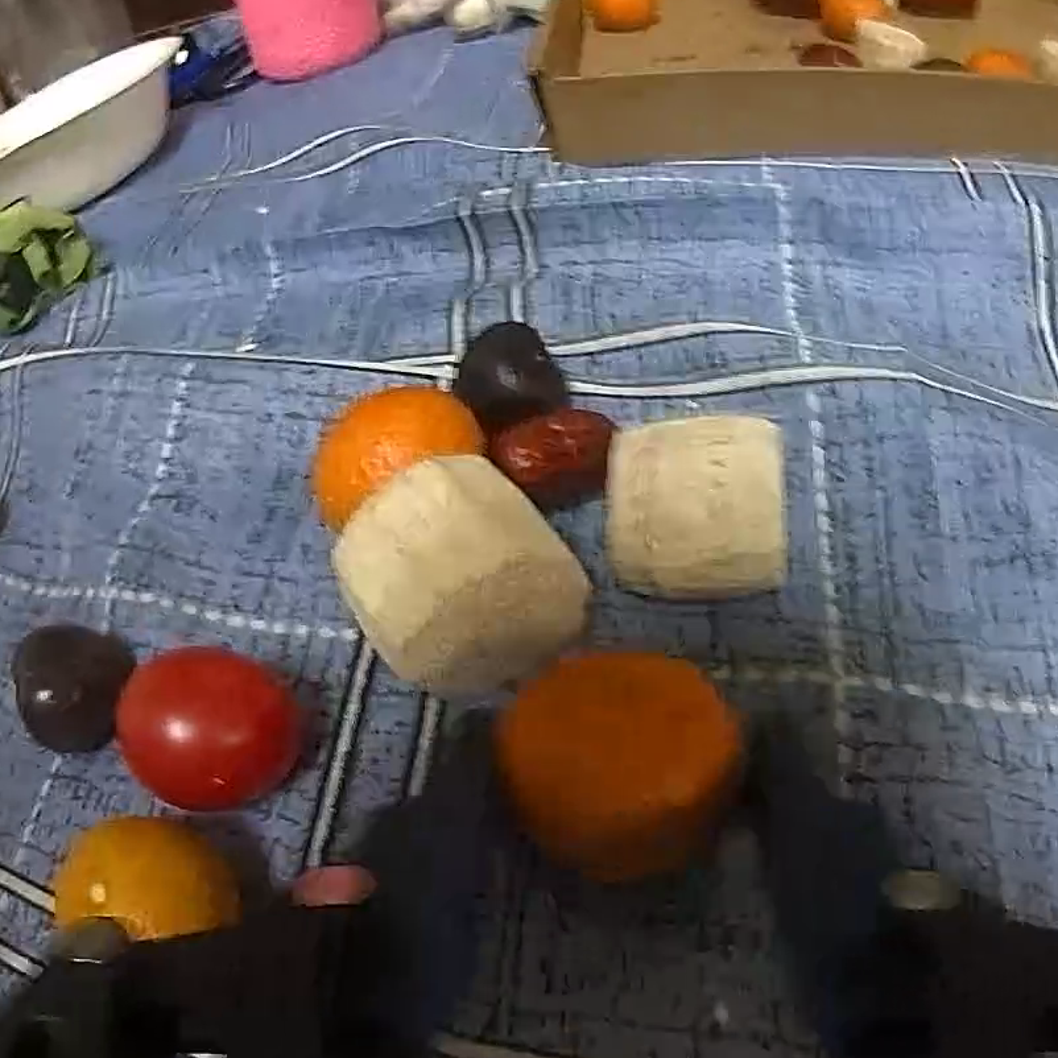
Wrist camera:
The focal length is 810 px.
[INFO] the orange fruit near (620, 761) width across (mm): 34
[INFO] distance from the orange fruit near (620, 761) to the red date near (552, 454) (mm): 68
[INFO] the cardboard tray near (888, 107) camera distance (mm): 234
[INFO] distance from camera to the orange fruit near (620, 761) (mm): 103
[INFO] measured depth of the red date near (552, 454) (mm): 154
